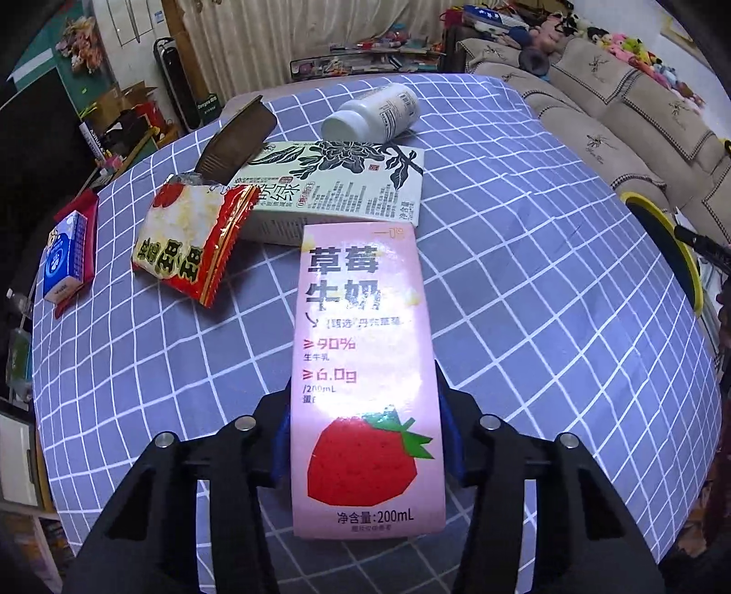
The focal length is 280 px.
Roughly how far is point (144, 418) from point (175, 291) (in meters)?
0.08

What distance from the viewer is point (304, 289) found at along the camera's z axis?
10.1cm

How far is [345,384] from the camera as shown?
0.09 m

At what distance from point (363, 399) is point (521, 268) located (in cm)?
12.6

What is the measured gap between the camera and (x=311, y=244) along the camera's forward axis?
0.11 metres

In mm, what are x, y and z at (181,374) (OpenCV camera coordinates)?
(-98, 40, 125)

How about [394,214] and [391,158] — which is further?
[391,158]

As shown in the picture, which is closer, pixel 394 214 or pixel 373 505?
pixel 373 505

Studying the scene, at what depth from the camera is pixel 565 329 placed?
130 millimetres

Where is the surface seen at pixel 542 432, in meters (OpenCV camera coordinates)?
(0.088, 0.065, 0.106)

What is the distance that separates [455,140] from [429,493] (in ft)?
0.84

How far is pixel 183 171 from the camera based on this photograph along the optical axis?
0.20m

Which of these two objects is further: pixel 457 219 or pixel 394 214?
pixel 457 219

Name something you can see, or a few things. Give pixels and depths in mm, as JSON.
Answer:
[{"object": "pink rectangular strawberry-milk carton", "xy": [365, 365], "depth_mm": 89}]

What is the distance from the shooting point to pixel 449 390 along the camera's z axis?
9.3 centimetres

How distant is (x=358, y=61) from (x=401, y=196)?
2371 millimetres

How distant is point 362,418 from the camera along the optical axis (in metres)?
0.08

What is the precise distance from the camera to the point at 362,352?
0.298 feet
